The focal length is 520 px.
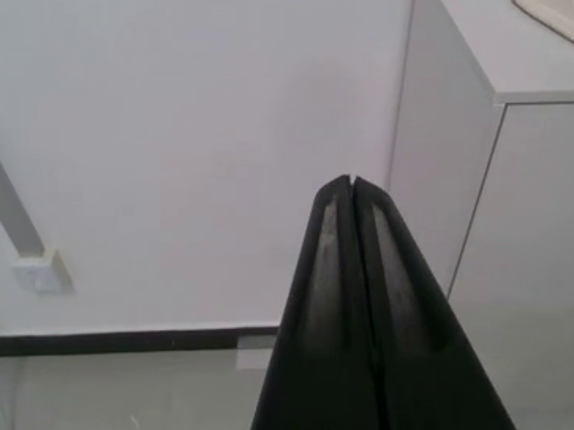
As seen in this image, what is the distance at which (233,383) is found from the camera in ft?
3.12

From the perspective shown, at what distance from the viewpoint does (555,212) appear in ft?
1.33

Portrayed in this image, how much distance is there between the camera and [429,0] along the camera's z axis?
0.48 metres

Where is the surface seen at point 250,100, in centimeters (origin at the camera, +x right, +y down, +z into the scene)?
(-4.4, -14.0, 63.7)

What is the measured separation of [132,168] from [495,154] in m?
0.49

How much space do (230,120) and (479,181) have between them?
1.186 ft

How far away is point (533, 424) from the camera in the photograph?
725mm

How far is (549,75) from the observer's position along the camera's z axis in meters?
0.34

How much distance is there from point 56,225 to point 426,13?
1.918ft

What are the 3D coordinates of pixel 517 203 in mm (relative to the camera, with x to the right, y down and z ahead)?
(180, -9, 395)

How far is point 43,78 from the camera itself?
61.0cm

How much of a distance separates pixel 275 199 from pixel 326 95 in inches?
7.08

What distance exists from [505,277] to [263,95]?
34.8 centimetres

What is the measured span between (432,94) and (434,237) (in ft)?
0.45

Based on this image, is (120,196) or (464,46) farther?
(120,196)

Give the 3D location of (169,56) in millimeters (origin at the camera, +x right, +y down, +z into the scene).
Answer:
(-133, -181, 596)

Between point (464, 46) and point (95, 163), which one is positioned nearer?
point (464, 46)

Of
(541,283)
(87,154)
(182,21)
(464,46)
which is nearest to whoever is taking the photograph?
(464,46)

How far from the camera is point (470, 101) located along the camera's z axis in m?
0.38

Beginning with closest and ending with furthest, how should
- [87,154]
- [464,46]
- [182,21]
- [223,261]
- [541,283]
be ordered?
1. [464,46]
2. [541,283]
3. [182,21]
4. [87,154]
5. [223,261]

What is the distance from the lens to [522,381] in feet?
2.03

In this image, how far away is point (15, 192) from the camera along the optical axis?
2.375 ft

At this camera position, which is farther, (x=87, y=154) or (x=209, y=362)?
(x=209, y=362)
